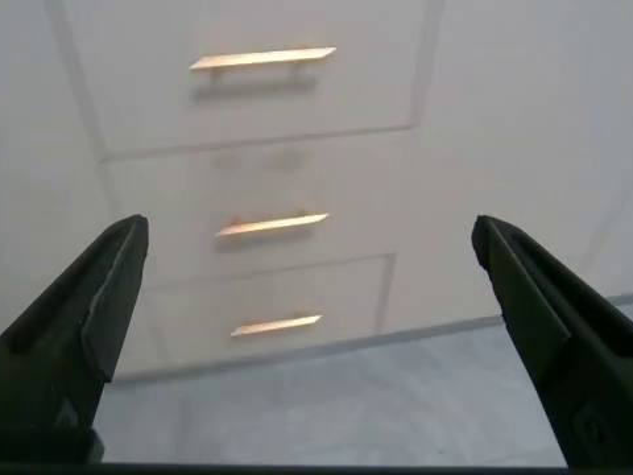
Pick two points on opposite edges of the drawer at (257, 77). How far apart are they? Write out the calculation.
Real size ~ 38.3 cm
Edge pixels: (85, 77), (414, 77)
Size in the image = 414 - 85 = 329 px
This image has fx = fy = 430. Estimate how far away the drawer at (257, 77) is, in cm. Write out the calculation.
Depth = focal length * real size / size in the image = 430 * 38.3 / 329 = 50.1 cm
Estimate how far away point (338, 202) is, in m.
0.634
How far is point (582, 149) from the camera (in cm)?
65.9
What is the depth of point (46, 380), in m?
0.075
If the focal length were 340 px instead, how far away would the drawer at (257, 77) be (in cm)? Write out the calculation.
Depth = focal length * real size / size in the image = 340 * 38.3 / 329 = 39.6 cm
